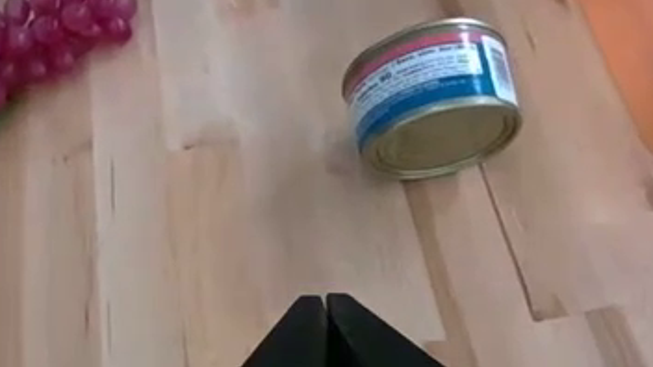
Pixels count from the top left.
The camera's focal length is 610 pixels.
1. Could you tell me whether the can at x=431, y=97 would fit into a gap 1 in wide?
nope
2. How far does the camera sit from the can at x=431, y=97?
about 27.0 cm
